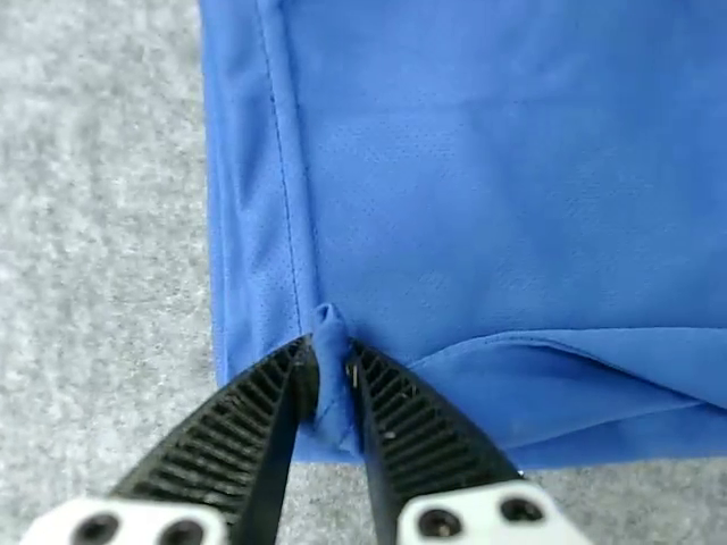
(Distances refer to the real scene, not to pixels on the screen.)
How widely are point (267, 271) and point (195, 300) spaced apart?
2.6 cm

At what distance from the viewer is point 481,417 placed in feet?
0.42

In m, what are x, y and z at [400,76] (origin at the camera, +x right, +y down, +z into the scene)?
(0.012, -0.046, 0.126)

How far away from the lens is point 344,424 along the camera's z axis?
0.12m

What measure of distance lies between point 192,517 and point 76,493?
104mm

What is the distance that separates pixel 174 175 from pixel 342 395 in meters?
0.07

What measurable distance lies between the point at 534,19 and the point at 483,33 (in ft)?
0.04

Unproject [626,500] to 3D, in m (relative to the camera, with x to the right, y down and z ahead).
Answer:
(0.080, 0.068, 0.150)

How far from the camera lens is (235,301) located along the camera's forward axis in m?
0.13

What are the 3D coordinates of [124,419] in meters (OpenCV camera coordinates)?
(-0.064, 0.043, 0.147)

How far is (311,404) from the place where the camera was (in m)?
0.12

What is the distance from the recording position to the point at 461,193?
0.13 metres

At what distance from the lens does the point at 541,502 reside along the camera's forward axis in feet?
0.24

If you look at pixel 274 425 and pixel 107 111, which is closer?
pixel 274 425

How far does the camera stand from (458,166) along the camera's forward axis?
0.415 ft

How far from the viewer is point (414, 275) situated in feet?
0.42

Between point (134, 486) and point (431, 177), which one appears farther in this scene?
point (431, 177)

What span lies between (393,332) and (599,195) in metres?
0.06

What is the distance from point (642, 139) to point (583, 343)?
0.169 feet

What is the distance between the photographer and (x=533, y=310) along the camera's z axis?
0.421 ft

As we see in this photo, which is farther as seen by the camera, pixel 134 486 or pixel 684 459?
pixel 684 459
